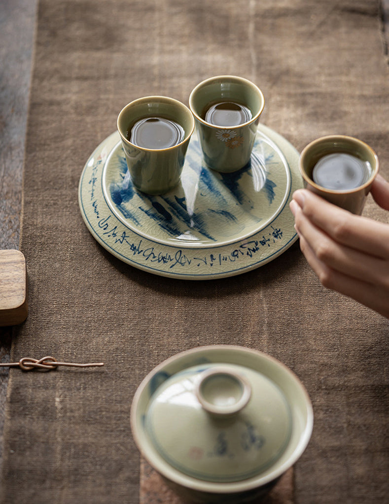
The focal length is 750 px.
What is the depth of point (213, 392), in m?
0.451
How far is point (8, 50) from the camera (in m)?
0.753
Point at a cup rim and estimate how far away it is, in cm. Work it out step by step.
Pixel: (160, 100)
Edges: (117, 120), (194, 122)
Apparent size = √((194 − 117)² + (122 − 120)²) = 77 px
True size ≈ 6.0 cm
Depth = focal length × true size / apparent size = 750 × 6.0 / 77 = 58.4 cm
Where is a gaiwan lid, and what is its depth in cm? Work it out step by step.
Pixel: (219, 422)
Edges: (145, 417), (291, 427)
Apparent size = √((291 − 145)² + (427 − 417)²) = 146 px
True size ≈ 8.8 cm
Depth = focal length × true size / apparent size = 750 × 8.8 / 146 = 45.2 cm
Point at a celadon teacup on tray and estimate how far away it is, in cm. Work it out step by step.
Pixel: (226, 120)
Edges: (226, 75), (228, 172)
Apparent size = √((228 − 226)² + (172 − 75)²) = 97 px
True size ≈ 7.7 cm
Depth = focal length × true size / apparent size = 750 × 7.7 / 97 = 59.5 cm
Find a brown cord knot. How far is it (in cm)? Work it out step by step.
Pixel: (38, 363)
Edges: (18, 363), (57, 364)
Apparent size = √((57 − 18)² + (364 − 363)²) = 39 px
True size ≈ 2.8 cm
Depth = focal length × true size / apparent size = 750 × 2.8 / 39 = 53.8 cm
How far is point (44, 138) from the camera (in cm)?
66.7
